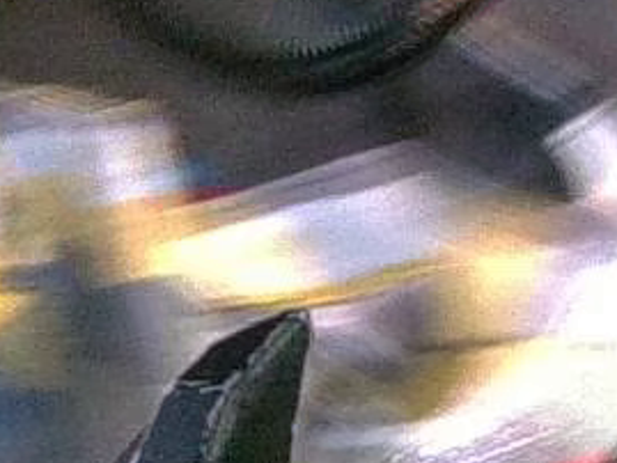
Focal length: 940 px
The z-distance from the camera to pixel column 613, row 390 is 83.7 centimeters.
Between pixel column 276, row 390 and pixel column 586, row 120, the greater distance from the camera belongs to pixel column 586, row 120.
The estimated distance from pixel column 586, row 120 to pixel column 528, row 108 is 8.4 centimeters.
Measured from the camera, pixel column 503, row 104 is 102.3 centimeters away.
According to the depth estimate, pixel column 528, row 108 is 100.6 centimeters from the camera.
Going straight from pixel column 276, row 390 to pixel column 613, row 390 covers 80.0 centimeters.
